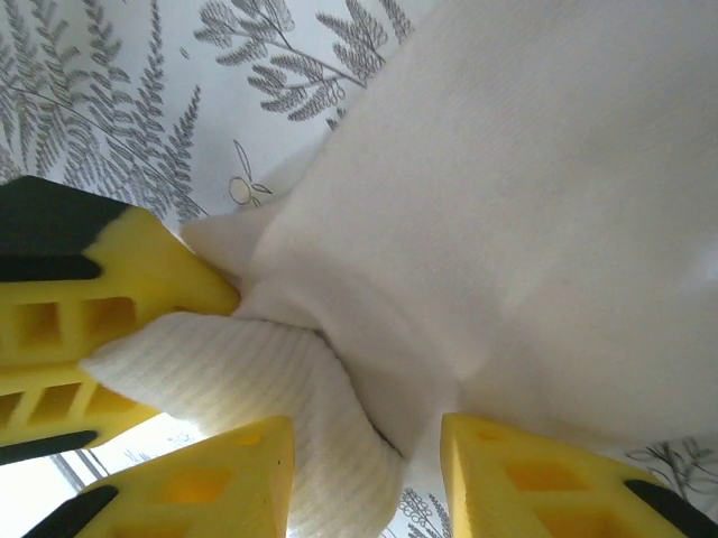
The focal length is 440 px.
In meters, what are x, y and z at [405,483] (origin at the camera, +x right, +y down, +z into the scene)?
(0.012, 0.059, 0.120)

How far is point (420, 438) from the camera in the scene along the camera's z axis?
110 millimetres

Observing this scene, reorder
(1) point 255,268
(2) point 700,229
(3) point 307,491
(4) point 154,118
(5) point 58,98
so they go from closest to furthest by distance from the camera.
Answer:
(2) point 700,229 < (3) point 307,491 < (1) point 255,268 < (4) point 154,118 < (5) point 58,98

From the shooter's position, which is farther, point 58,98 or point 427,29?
point 58,98

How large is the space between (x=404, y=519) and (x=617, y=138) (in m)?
0.112

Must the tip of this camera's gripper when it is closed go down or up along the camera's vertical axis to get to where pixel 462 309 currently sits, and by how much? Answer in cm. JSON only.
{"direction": "up", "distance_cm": 2.7}

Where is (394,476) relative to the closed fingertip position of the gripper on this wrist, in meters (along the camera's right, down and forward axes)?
(0.007, 0.015, 0.013)

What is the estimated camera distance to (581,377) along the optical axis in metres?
0.087

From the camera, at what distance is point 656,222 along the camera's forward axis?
0.240ft

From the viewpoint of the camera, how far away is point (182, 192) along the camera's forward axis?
0.138 meters

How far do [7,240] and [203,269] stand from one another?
4.2cm

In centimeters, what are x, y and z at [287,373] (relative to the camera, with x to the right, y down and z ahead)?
(-1.7, 2.4, 10.1)

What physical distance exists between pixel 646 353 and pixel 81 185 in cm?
19.2

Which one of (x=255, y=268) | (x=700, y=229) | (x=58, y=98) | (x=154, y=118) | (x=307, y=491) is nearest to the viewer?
(x=700, y=229)

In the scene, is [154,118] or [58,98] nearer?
[154,118]

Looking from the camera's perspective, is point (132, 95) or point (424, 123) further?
point (132, 95)

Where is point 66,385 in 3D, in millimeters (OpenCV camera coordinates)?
(-68, 27, 100)

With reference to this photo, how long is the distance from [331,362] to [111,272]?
0.175 ft

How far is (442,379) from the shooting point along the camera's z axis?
0.101m

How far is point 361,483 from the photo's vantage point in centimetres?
9.8

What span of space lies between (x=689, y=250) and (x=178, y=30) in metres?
0.131

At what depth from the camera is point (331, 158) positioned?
0.332 ft

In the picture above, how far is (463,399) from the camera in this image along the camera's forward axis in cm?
10.0

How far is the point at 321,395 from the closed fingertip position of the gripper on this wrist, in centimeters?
1.6

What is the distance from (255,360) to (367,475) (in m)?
0.037

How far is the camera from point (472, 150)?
0.278ft

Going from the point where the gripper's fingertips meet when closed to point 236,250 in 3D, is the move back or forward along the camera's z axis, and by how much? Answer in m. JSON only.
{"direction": "forward", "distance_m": 0.027}
